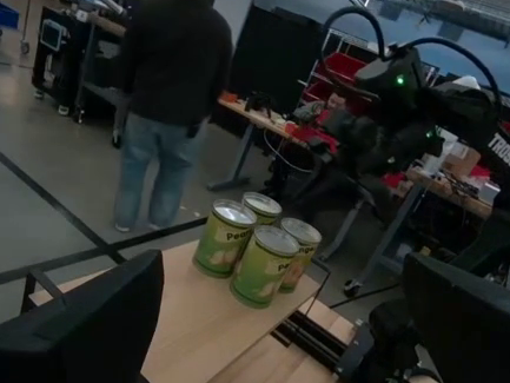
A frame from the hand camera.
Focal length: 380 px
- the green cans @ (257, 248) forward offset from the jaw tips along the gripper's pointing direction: 0.363 meters
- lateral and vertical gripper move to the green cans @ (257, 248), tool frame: left 0.011 meters; down 0.169 meters
